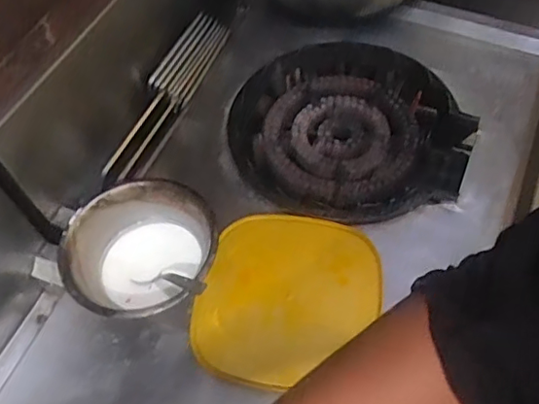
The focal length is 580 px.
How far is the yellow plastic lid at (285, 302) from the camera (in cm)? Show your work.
Edge pixels: (192, 305), (382, 304)
Actual size: about 22.6 cm
Apparent size = sqrt((382 - 192)^2 + (305 - 304)^2) = 190 px
Distance from the camera = focal length * actual size / apparent size = 580 * 22.6 / 190 = 69.0 cm
